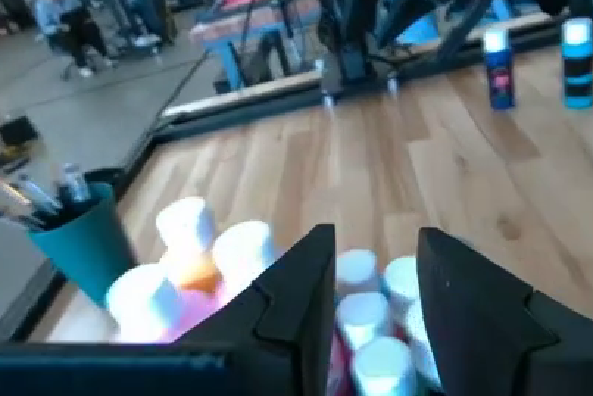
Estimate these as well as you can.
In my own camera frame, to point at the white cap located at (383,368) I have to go down.
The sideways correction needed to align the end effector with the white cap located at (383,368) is 1.1 centimeters to the right.
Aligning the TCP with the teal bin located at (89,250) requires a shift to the left.
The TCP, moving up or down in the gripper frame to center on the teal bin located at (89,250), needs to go 15.9 centimeters down.
